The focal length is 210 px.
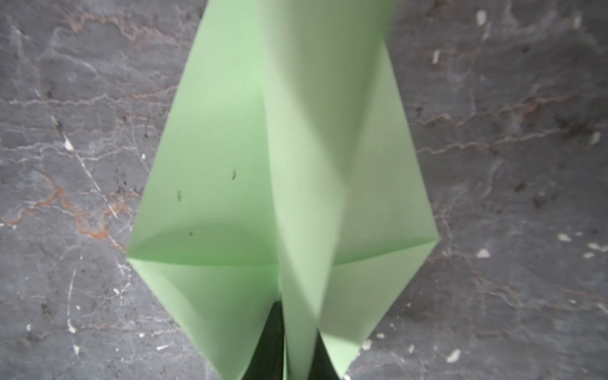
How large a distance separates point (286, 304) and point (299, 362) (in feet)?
0.07

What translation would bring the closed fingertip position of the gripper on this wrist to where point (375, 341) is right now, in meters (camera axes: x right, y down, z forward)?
(0.039, 0.013, 0.000)

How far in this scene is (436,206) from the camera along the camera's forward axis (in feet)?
0.26

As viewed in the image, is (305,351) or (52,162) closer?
(305,351)

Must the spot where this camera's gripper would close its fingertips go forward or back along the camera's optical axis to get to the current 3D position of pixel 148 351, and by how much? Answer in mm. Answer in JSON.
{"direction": "forward", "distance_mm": 18}

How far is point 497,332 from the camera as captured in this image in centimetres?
8.7

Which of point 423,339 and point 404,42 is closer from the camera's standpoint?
point 404,42

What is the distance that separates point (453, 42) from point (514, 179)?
0.05m

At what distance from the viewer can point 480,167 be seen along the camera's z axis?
0.08m

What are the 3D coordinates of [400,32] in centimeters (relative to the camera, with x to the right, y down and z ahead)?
(3.7, -4.9, 7.1)

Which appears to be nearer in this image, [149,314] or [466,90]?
[466,90]

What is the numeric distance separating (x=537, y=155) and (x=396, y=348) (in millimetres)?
88

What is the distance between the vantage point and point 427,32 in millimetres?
70

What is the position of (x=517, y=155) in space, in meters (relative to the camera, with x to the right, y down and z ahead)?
(0.079, -0.011, 0.074)

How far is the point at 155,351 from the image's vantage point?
0.11m

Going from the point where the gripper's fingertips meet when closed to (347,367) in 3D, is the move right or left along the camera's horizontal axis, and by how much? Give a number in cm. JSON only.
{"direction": "right", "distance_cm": 2.7}

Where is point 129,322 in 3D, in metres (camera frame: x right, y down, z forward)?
(-0.083, 0.064, 0.110)

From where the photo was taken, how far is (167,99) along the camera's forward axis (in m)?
0.09

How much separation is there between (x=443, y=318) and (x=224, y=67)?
129mm

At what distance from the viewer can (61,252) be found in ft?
0.35

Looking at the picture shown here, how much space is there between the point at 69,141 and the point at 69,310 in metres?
0.09

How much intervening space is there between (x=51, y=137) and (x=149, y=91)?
53mm

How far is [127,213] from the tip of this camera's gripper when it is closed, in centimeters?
8.4

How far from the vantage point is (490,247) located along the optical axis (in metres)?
0.08

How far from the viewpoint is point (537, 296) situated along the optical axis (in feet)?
0.27
